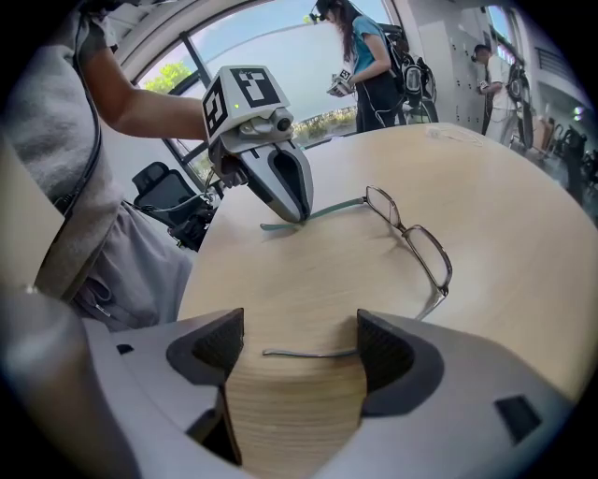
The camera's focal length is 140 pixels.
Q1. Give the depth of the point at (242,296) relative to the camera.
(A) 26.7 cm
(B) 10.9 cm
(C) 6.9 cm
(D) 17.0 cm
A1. (D) 17.0 cm

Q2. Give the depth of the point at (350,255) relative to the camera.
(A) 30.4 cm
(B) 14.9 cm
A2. (B) 14.9 cm

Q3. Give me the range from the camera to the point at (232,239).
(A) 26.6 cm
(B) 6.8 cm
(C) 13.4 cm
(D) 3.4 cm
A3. (A) 26.6 cm

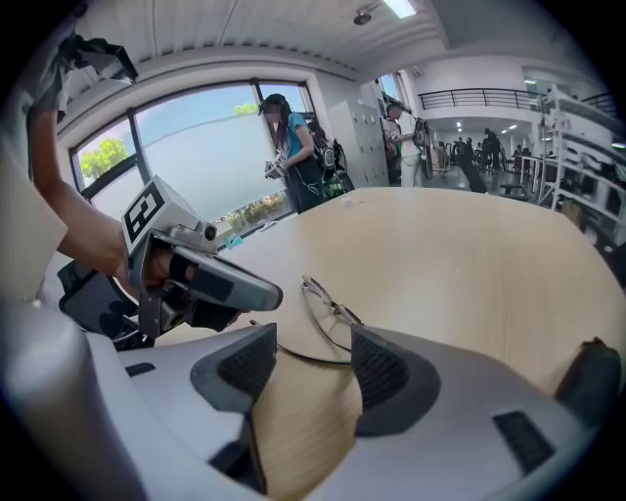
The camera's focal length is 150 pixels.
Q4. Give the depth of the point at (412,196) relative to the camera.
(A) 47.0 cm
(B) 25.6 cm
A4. (A) 47.0 cm

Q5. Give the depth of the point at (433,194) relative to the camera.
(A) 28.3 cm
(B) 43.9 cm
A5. (B) 43.9 cm

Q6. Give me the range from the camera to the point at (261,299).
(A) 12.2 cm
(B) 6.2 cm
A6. (A) 12.2 cm

